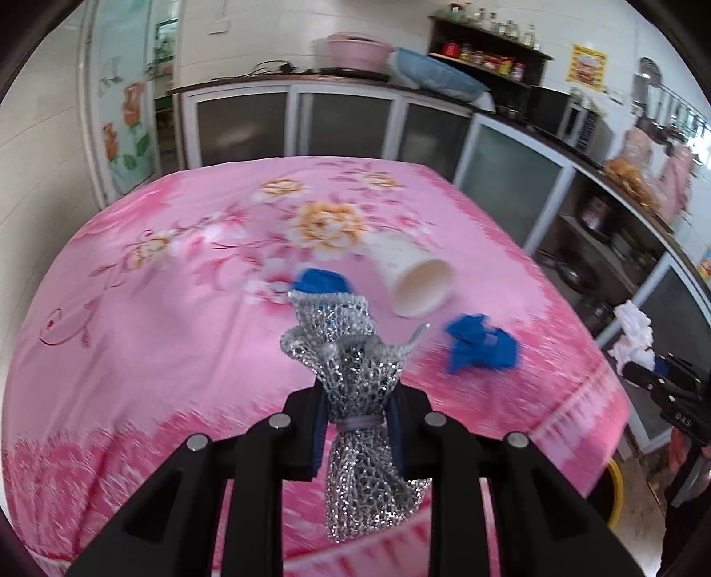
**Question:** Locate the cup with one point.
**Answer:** column 413, row 280

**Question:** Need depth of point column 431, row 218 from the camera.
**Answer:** 450 mm.

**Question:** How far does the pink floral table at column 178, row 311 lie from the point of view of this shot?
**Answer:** 237 mm.

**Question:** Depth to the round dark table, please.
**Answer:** Round dark table not visible.

